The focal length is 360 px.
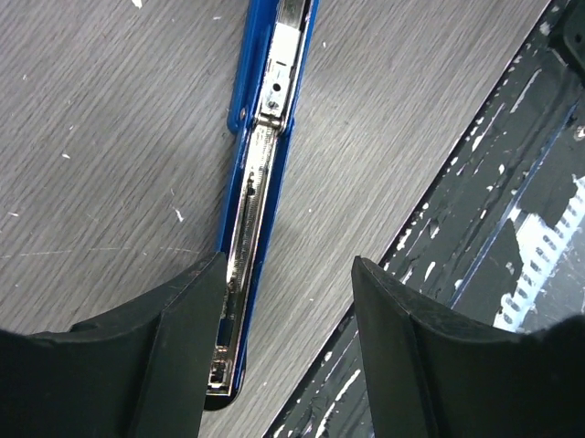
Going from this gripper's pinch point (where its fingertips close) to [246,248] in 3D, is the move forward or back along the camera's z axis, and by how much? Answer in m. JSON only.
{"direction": "forward", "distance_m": 0.023}

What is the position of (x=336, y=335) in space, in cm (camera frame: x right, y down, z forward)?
(2.7, 7.1, 22.1)

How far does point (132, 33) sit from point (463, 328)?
0.18 m

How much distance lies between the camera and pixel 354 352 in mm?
226

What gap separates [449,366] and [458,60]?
22.7cm

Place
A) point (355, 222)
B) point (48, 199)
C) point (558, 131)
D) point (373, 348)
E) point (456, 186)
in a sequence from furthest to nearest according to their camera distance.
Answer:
point (558, 131), point (456, 186), point (355, 222), point (48, 199), point (373, 348)

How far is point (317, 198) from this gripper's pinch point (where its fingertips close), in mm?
67

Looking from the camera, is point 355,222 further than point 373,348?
Yes

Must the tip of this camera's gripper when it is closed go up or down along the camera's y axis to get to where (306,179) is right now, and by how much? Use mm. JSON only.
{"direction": "up", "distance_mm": 40}

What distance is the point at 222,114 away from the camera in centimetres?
18.5

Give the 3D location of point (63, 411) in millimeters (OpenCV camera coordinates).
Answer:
(-32, 27, 49)

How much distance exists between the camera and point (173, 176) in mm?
181

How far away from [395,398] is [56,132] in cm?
17.5

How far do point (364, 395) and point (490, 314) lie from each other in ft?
0.36

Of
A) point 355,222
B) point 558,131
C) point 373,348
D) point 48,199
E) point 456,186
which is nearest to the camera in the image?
point 373,348

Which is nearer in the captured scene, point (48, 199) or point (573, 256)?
point (48, 199)

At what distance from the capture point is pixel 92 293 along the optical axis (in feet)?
0.57

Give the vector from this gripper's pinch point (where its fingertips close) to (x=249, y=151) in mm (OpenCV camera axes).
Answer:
(-18, -50, 20)

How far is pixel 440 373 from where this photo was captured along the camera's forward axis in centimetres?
6.2

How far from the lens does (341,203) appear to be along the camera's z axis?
212mm

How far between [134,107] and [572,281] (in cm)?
33.3

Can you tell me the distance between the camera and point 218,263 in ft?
0.44

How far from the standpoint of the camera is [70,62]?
0.530 feet

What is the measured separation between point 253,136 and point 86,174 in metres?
0.08

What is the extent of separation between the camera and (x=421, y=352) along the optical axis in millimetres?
70

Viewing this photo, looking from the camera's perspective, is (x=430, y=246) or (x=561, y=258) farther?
(x=561, y=258)

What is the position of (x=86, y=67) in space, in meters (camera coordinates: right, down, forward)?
(-0.095, -0.071, 0.164)
